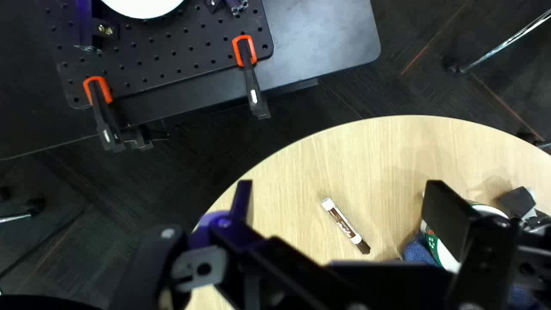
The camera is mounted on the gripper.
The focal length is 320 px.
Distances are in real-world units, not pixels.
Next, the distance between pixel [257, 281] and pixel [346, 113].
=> Best guess: 124.4 centimeters.
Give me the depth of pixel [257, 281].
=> Roughly 9.5 centimeters from the viewpoint.
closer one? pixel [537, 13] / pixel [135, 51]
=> That's pixel [135, 51].
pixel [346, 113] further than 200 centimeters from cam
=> Nope
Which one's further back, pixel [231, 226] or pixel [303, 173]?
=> The more distant is pixel [303, 173].
